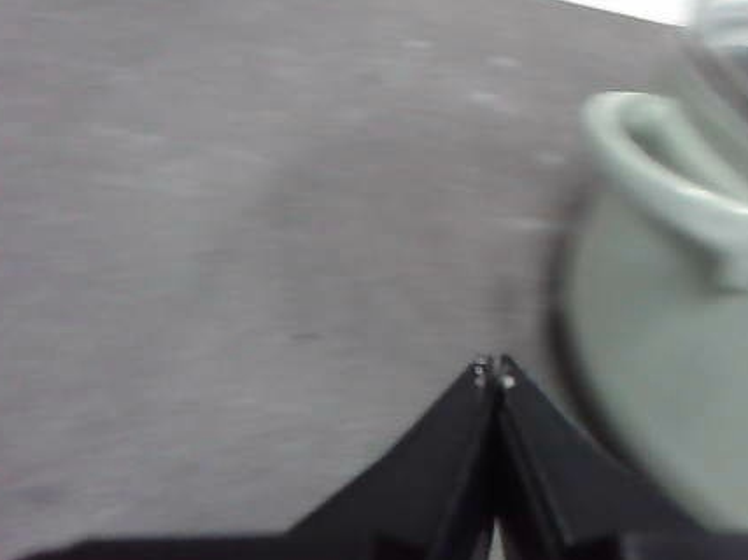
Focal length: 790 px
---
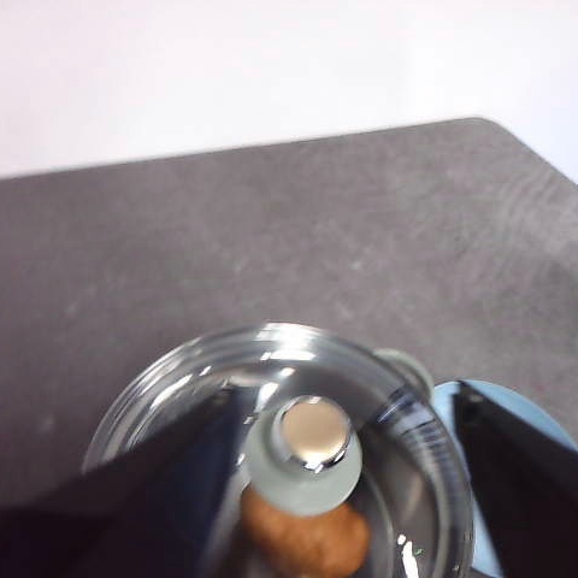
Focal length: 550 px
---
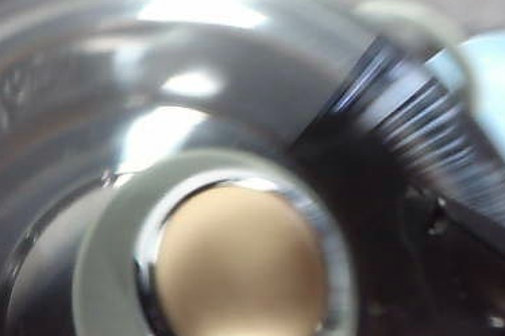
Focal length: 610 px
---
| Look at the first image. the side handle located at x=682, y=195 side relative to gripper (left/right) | right |
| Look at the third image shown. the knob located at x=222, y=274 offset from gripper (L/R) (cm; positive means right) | +0.5 |
